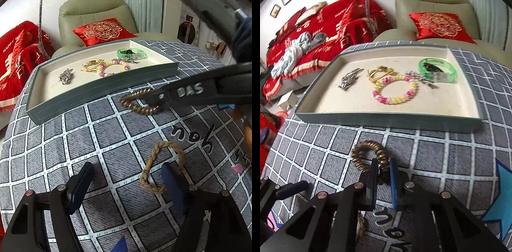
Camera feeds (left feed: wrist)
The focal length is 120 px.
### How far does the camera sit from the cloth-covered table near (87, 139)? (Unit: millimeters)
~142 millimeters

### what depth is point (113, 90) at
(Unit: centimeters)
~18.9 centimeters

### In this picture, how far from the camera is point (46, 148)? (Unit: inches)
~5.3 inches

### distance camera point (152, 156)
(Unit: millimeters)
~122 millimeters

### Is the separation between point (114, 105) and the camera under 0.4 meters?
Yes

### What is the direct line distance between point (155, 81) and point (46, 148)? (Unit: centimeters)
~21.5 centimeters

